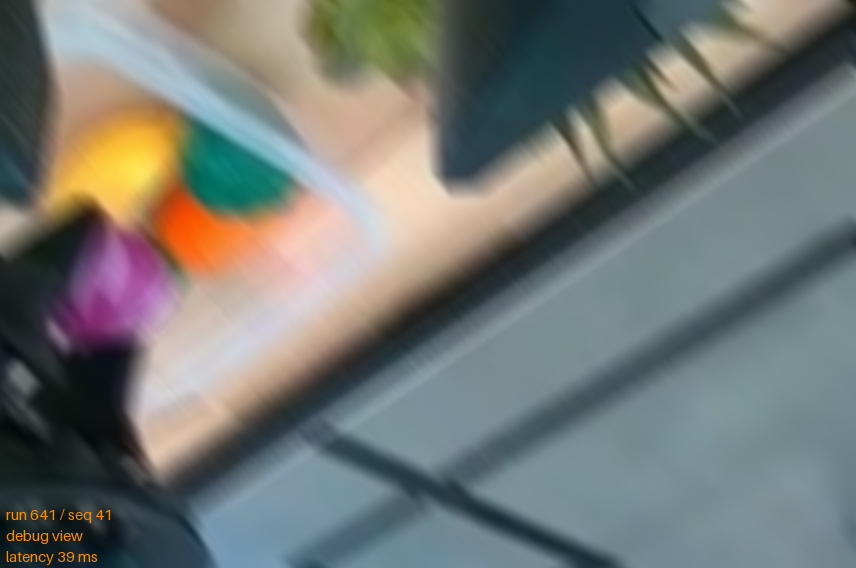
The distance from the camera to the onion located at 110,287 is 423 millimeters.
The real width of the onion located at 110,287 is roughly 34 millimeters.
